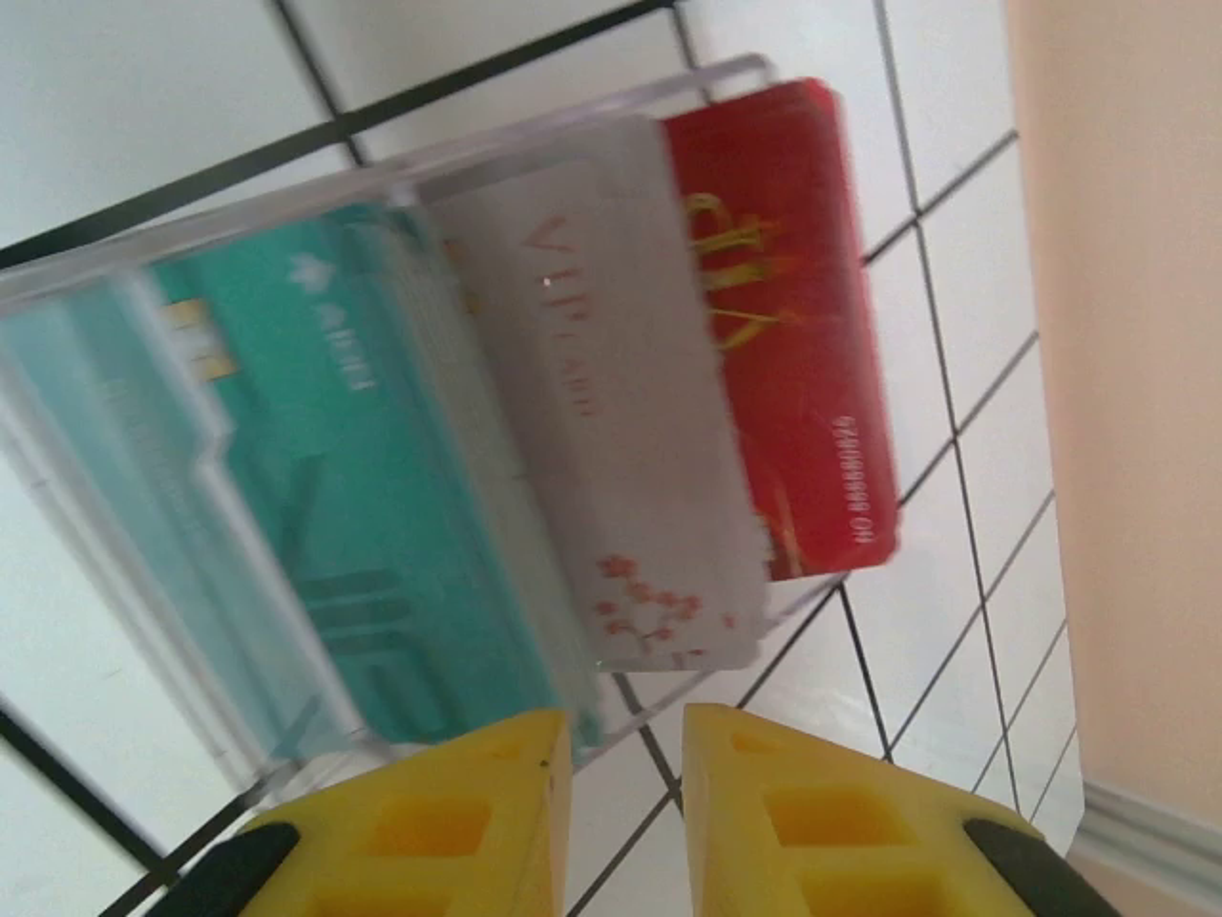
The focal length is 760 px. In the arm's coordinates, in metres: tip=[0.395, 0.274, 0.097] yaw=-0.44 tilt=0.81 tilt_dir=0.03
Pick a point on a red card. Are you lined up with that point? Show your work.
Red card: pixel (760, 176)
Going straight down, the gripper lands at: (498, 680)
Offset right in the image ≈ 0.042 m
Offset up in the image ≈ 0.075 m
Image right, in the arm's axes = (cos(yaw), sin(yaw)) = (cos(-0.44), sin(-0.44)) = (0.905, -0.426)
Image up, in the arm's axes = (-sin(yaw), cos(yaw)) = (0.426, 0.905)
Move = offset right × image right + offset up × image up = 0.042 × (0.905, -0.426) + 0.075 × (0.426, 0.905) = (0.070, 0.050) m
Goal = tip + move = (0.395, 0.274) + (0.070, 0.050) = (0.465, 0.324) m
Distance to move = √(0.070² + 0.050²) = 0.086 m
Lined up (within 0.02 m)? 0.086 ≥ 0.02, so no
